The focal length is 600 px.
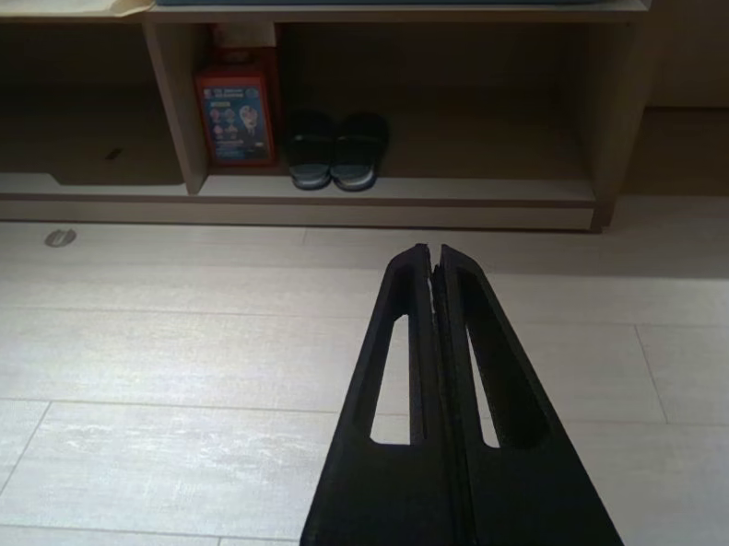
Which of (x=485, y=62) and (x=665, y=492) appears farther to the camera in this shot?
(x=485, y=62)

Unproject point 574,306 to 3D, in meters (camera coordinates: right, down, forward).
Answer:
(0.370, 0.058, 1.044)

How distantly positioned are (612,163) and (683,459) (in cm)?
53.9

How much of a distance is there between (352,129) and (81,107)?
2.281 feet

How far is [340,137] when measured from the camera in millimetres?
1291

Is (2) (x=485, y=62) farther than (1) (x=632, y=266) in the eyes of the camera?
Yes

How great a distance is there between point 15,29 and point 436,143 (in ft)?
3.562

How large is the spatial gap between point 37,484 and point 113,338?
27.2cm

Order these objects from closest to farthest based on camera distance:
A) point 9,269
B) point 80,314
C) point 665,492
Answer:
point 665,492, point 80,314, point 9,269

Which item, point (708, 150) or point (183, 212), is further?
point (708, 150)

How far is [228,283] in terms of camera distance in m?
1.121

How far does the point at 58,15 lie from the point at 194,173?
0.350 m

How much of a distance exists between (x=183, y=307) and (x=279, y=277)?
0.180 metres

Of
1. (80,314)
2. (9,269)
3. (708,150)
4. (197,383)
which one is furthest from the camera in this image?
(708,150)

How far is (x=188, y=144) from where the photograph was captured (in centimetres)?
115.5

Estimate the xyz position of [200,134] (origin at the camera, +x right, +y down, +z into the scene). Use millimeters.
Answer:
(-326, -276, 1212)

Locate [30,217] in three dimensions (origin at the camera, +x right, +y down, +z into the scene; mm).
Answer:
(-698, -116, 1270)

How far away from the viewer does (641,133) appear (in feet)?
4.767

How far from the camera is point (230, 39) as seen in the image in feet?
4.087

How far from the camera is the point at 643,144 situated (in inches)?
56.06

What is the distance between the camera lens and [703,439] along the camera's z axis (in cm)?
83.5

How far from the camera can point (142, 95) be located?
1522mm

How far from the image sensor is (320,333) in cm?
102.2
